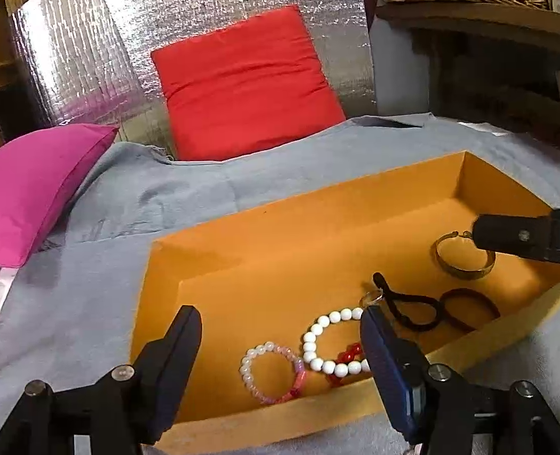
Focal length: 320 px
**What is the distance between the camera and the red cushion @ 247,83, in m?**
0.68 meters

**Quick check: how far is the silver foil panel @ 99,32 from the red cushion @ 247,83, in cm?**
46 centimeters

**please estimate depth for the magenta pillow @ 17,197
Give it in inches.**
13 inches

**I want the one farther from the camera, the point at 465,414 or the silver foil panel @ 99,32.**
the silver foil panel @ 99,32

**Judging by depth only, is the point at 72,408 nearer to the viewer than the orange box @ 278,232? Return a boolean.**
true

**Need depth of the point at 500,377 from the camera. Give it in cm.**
17 centimeters

